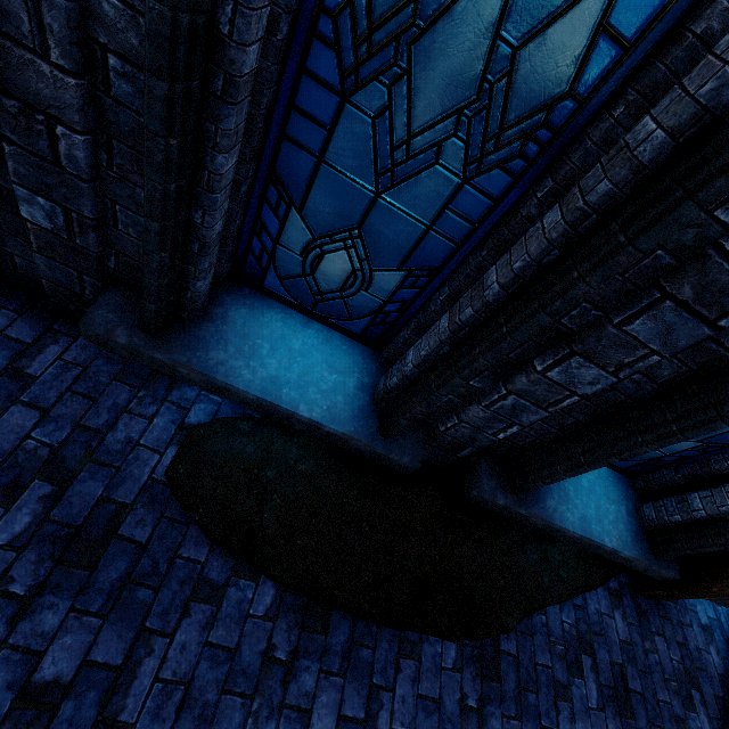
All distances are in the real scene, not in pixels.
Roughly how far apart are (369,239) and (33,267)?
7.48ft

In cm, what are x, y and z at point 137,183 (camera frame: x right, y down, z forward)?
(-115, -91, 184)

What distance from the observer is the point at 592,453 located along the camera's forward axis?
2.49 m

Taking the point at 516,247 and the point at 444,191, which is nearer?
the point at 516,247

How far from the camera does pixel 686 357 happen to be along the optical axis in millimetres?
1998

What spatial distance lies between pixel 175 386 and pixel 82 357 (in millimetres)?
652

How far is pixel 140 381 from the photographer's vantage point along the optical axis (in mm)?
2752

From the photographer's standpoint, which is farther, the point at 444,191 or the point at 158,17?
the point at 444,191

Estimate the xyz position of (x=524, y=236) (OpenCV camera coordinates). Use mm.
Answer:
(783, -627, 1783)

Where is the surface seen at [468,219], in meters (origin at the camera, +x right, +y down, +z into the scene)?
(0.59, -0.82, 2.06)

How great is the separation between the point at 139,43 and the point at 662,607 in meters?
6.30

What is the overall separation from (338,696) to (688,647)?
4084mm

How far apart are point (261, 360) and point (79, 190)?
1334 millimetres

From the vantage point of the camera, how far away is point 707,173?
3.78 ft

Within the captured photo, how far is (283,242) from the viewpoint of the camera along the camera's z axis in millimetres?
2408

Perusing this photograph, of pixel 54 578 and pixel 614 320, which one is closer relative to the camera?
pixel 614 320

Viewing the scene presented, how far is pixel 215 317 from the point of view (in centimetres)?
256

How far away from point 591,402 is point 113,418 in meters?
3.27

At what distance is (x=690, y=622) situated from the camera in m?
4.12

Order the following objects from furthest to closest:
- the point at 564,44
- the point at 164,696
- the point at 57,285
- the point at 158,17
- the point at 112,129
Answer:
the point at 57,285, the point at 164,696, the point at 112,129, the point at 564,44, the point at 158,17

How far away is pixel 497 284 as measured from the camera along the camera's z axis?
1834 mm

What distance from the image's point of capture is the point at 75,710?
1.81 m

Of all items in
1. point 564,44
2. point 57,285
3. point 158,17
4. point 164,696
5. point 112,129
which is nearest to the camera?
point 158,17
